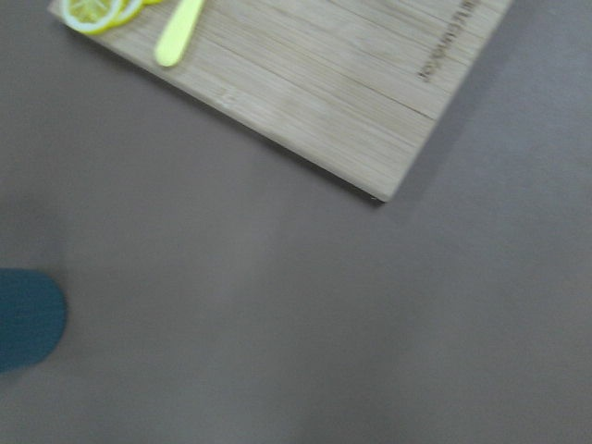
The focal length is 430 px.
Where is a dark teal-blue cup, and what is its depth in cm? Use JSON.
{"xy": [31, 300], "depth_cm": 31.5}
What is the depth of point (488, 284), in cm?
29.6
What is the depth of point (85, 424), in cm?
33.0
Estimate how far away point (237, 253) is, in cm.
32.7
